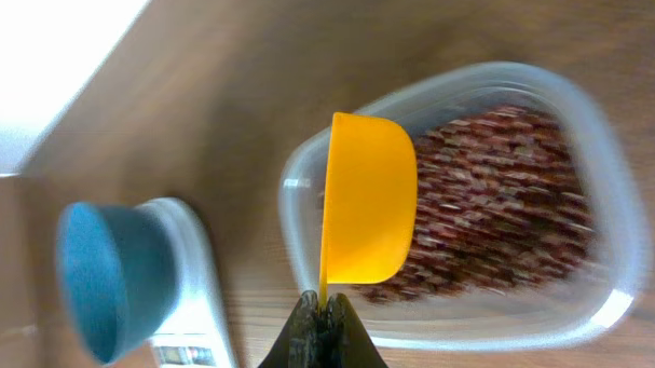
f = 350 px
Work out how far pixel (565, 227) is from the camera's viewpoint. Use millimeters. I'd say 152 mm.
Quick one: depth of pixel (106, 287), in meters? Somewhere near 0.428 m.
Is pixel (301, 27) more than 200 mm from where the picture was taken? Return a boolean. true
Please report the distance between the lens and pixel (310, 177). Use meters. The camera is 0.210 m from pixel (310, 177).
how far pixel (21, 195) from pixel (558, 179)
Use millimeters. approx 1213 mm
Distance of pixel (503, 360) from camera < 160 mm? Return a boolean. false
